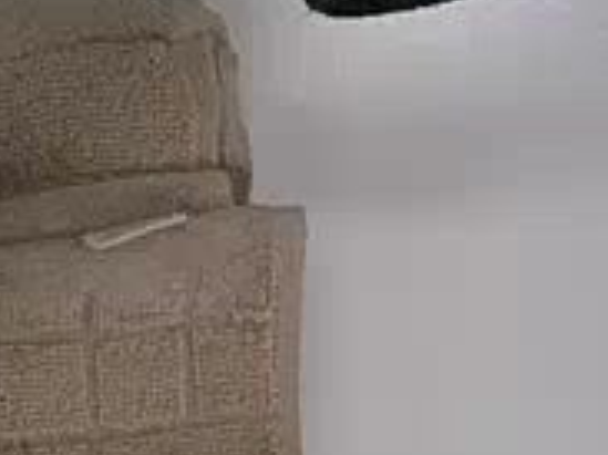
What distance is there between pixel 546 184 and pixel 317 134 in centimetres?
10.9

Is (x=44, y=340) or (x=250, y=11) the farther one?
(x=250, y=11)

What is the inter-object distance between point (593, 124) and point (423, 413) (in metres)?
0.14

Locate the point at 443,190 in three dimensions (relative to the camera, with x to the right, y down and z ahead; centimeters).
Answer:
(5.5, -1.4, 29.8)

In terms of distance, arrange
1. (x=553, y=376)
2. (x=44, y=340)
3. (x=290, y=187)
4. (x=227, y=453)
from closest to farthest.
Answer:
(x=44, y=340)
(x=227, y=453)
(x=290, y=187)
(x=553, y=376)

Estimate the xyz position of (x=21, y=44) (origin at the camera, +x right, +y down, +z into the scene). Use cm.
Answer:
(-7.9, -5.1, 19.7)

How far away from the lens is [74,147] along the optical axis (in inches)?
8.16

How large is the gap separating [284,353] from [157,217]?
0.06m

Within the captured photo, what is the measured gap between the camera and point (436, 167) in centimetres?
29.6

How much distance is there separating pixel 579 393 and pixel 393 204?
0.13 meters

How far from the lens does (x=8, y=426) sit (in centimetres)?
20.2

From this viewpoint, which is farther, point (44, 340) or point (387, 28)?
point (387, 28)

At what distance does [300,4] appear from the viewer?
10.47 inches

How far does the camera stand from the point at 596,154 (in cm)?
33.0

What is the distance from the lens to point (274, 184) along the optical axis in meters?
0.27

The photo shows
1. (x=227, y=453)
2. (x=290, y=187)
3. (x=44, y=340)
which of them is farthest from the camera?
(x=290, y=187)

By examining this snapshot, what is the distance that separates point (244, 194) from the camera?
0.23 metres

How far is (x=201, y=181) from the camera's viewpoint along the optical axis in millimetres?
218

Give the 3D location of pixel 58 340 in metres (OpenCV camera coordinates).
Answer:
(-0.073, 0.034, 0.207)

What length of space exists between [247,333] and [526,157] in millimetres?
150

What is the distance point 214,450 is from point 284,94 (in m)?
0.13

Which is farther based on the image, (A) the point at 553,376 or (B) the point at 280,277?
(A) the point at 553,376

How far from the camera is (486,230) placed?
0.31 metres
